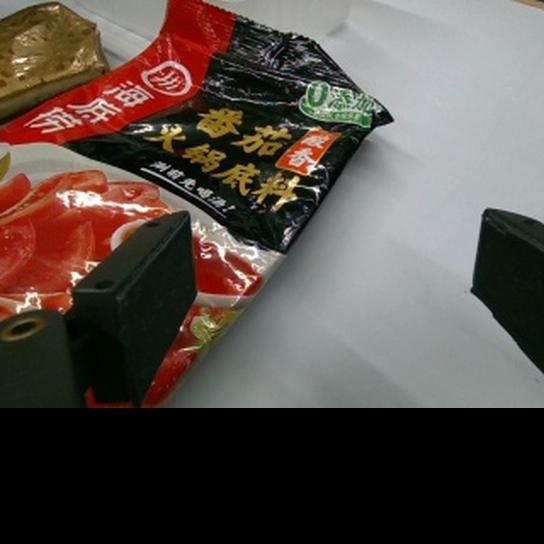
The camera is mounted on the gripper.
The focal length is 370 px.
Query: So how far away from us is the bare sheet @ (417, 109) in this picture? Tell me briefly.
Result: Looks like 8.8 inches.
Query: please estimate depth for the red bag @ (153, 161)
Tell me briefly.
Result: Close to 6.2 inches.
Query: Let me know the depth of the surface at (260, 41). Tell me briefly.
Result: Somewhere near 8.0 inches.
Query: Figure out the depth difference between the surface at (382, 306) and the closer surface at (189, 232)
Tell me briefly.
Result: by 1.9 inches
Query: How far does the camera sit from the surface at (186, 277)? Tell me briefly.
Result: I'd estimate 3.6 inches.
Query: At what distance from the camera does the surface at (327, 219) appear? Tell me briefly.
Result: Around 6.8 inches.
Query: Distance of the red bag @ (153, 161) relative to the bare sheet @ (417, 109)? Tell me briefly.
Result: Approximately 6.3 inches.
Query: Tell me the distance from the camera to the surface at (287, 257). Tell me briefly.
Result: 6.3 inches from the camera.
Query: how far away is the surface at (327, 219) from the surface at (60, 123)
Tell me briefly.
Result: Close to 4.9 inches.
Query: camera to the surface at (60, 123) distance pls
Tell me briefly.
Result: Approximately 6.5 inches.
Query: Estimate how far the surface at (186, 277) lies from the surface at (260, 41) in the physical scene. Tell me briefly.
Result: Approximately 6.1 inches.
